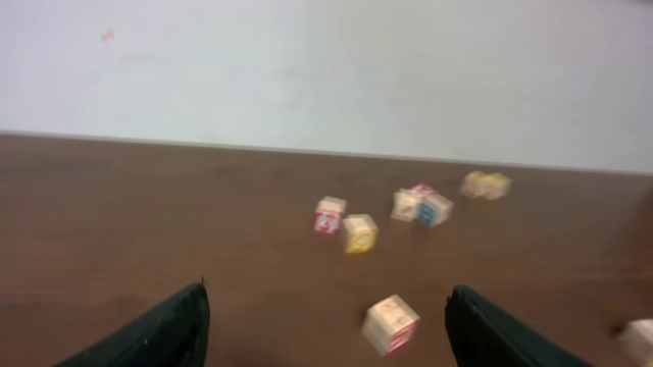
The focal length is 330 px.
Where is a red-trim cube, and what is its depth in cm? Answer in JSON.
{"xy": [390, 323], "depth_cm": 27.4}
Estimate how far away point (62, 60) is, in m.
0.487
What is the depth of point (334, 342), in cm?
28.6
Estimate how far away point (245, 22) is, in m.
0.506
